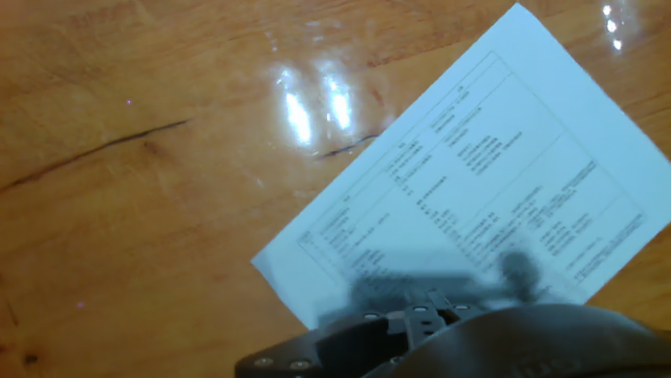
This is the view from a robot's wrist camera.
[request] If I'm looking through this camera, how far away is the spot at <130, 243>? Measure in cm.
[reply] 38
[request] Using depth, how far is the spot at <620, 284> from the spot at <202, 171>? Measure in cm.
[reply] 35
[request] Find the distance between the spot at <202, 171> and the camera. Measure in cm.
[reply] 38
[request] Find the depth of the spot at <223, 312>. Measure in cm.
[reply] 38
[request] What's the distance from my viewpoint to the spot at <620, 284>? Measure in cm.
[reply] 38
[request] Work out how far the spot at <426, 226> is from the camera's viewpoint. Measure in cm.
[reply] 38
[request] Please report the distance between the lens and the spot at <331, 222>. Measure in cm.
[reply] 38
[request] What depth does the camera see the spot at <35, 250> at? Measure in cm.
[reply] 38
